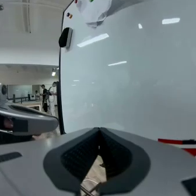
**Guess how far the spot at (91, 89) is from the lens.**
0.330 meters

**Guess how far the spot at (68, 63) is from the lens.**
0.435 meters

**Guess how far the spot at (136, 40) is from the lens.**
0.194 meters

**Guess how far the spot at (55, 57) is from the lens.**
2.991 meters

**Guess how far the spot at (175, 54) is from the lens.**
0.140 meters

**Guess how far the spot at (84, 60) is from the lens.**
0.345 meters

